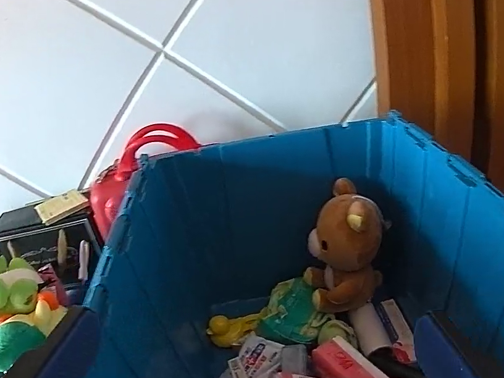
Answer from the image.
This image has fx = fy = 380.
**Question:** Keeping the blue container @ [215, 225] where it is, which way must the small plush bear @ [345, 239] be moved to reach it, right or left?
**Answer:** left

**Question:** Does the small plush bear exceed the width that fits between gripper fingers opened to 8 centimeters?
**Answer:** Yes.

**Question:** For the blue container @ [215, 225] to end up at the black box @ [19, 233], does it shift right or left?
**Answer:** left

